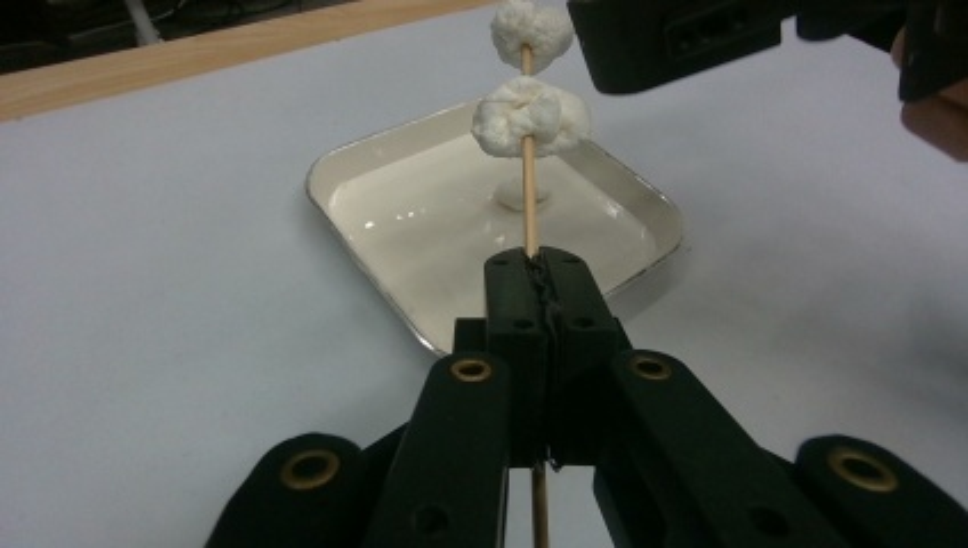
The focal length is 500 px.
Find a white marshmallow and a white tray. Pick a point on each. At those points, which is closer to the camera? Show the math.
White marshmallow: at (526, 26), depth ≈ 11.0 cm
White tray: at (400, 186), depth ≈ 27.1 cm
Depths: 11.0 < 27.1
Answer: white marshmallow
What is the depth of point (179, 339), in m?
0.21
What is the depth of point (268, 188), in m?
0.27
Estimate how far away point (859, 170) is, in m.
0.32
